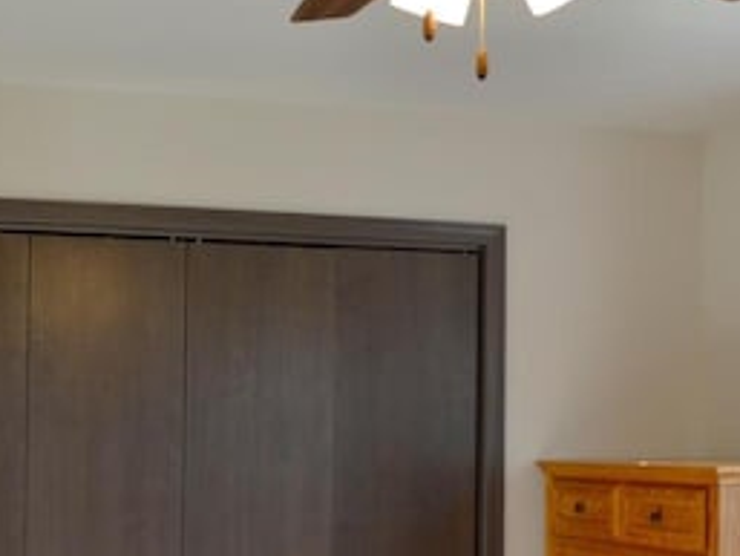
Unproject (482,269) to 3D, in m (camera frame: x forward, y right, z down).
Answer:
(3.57, 0.33, -0.02)

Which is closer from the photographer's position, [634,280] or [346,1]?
[346,1]

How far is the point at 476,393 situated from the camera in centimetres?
351

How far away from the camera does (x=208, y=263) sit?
3.31 meters

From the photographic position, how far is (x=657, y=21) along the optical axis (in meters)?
2.81

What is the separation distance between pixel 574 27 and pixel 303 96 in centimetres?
85

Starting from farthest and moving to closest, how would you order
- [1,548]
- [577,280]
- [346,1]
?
[577,280]
[1,548]
[346,1]

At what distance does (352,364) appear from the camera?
3.40 meters

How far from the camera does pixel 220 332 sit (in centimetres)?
329

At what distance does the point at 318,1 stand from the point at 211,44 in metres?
1.01

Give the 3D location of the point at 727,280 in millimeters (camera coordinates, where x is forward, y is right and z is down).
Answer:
(3687, 1077, 19)

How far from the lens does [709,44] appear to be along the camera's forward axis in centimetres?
299

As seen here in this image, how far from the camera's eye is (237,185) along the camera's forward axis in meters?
3.37

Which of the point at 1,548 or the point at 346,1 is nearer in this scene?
the point at 346,1

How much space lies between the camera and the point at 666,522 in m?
2.93

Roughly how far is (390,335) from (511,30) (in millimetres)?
985

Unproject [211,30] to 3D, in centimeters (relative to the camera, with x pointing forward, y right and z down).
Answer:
(281, -38, -58)

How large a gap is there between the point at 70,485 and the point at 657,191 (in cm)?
202

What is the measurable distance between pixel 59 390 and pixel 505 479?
52.8 inches

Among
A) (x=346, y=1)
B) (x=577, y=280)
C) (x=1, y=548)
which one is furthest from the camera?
(x=577, y=280)

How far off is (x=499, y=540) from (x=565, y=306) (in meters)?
0.74

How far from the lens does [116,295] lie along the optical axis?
3.21 m

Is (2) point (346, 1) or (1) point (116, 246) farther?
(1) point (116, 246)
